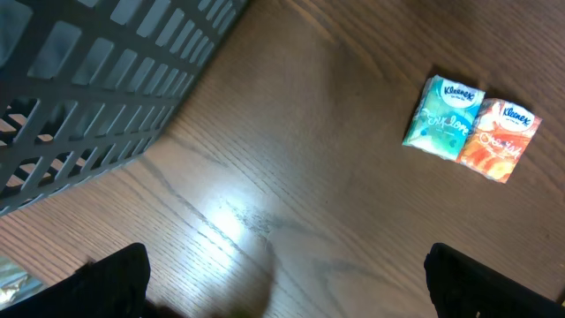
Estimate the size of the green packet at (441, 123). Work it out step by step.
Actual span ≈ 7.2 cm
Edge pixels: (431, 152), (456, 82)
Span in pixels = √((456 - 431)² + (152 - 82)²) = 74 px
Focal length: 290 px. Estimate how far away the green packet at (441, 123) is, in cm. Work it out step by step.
Distance = focal length × actual span / span in pixels = 290 × 7.2 / 74 = 28.2 cm
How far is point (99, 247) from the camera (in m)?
0.352
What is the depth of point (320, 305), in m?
0.341
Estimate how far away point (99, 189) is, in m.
0.344
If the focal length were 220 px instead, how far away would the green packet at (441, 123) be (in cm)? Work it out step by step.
Distance = focal length × actual span / span in pixels = 220 × 7.2 / 74 = 21.4 cm
